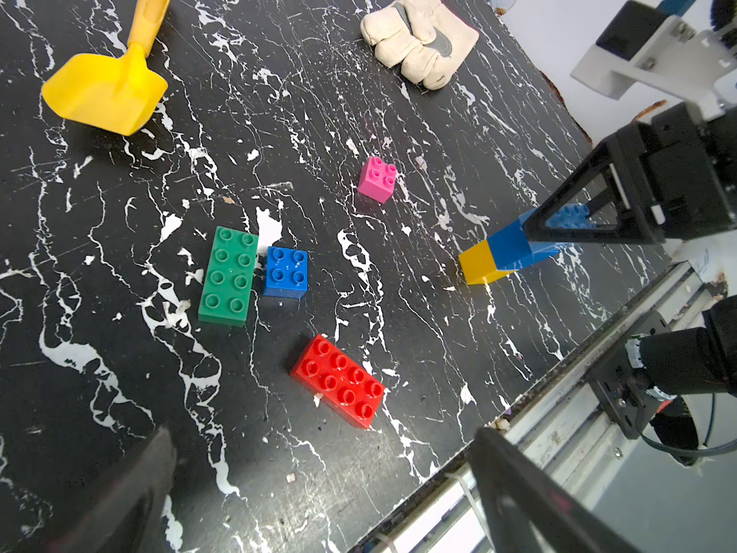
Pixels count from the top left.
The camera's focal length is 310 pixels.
- Does a 2 centimetres opening suffice to grasp the pink brick located at 377,178 across its width? Reply YES or NO.
- NO
- width check, the blue brick located at 285,271 vs 2 centimetres: is it wider
Reply YES or NO.
- YES
- From the green brick located at 229,275, how far is the blue brick located at 285,271? A rough figure will do. Write numbers in words.
- four centimetres
- How far is the pink brick located at 377,178 from the red brick located at 338,380? A rough figure will do. Write numbers in words.
- eighteen centimetres
